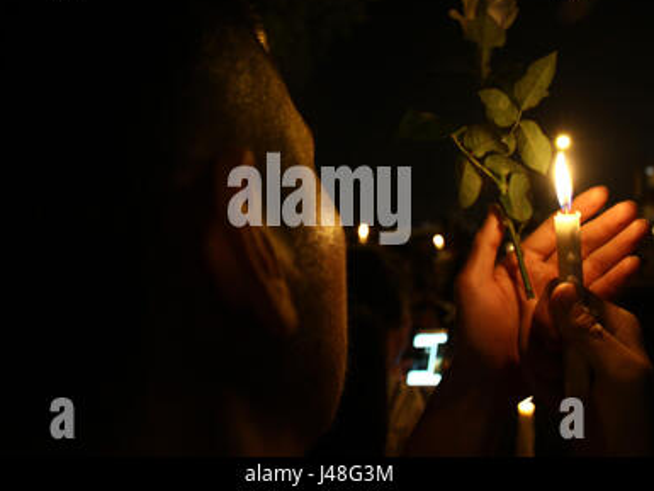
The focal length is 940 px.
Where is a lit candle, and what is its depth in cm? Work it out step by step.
Location: (568, 265)
Edges: (561, 136), (578, 398)
Size in pixels = sqrt((578 - 561)**2 + (398 - 136)**2) = 263 px
True size ~ 20.0 cm
Distance = focal length * true size / size in pixels = 940 * 20.0 / 263 = 71.5 cm
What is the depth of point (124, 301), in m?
0.520
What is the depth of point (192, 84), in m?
0.544
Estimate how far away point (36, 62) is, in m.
0.529
